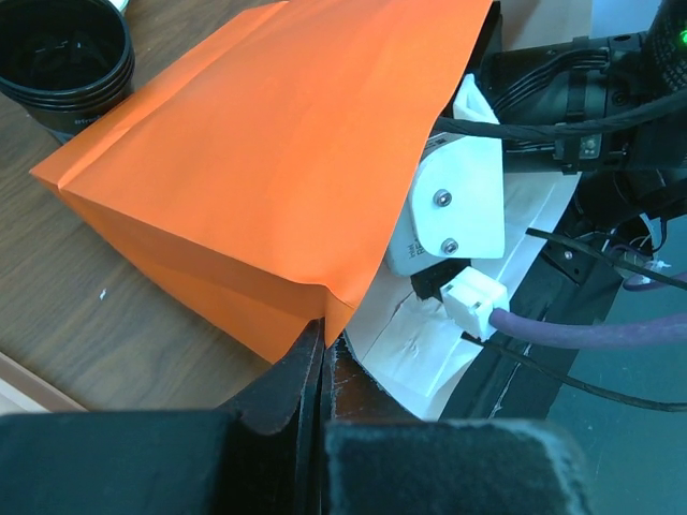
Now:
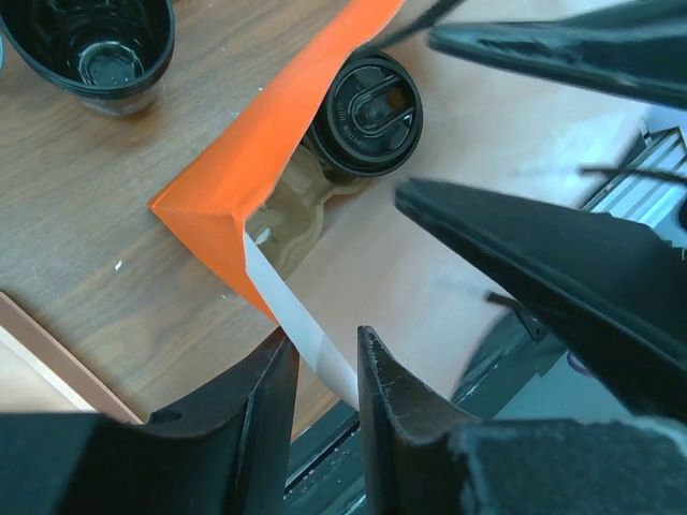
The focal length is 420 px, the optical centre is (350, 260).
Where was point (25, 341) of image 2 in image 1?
[7, 380]
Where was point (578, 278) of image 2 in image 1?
moved
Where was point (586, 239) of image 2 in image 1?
moved
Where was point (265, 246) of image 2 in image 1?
hidden
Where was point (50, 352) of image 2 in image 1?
[40, 392]
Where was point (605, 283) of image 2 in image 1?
moved
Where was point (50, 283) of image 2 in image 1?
[36, 326]
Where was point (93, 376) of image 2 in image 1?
hidden
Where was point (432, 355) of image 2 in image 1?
hidden
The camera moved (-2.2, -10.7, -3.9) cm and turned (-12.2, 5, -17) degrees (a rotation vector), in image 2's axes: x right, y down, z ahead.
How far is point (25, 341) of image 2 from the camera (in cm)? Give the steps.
In image 1: (7, 380)
Lens distortion: small
Corrected for the turn = (7, 380) rotated by (12.2, -5, 17) degrees = (-62, 178)
Parallax in y = 178 - 341 = -163 px
Pixels from centre = 178 - 260 = -82 px
Depth = (focal length × move down - pixels from centre × move ahead) / parallax = (420 × (-10.7) - (-82) × (-3.9)) / (-163) = (-4494 - 319.8) / (-163) = -4813.8 / (-163) = 29.5 cm
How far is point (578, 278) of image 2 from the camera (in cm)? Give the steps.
In image 1: it moved, so can't triangulate
Depth by eye ≈ 8.7 cm
